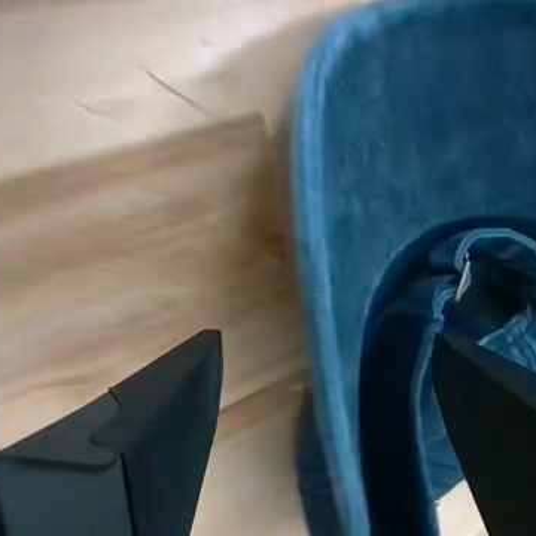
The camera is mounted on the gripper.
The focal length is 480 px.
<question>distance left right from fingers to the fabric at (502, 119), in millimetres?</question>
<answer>64 mm right.</answer>
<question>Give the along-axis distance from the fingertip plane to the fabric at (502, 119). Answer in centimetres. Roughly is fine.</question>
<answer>8 cm.</answer>
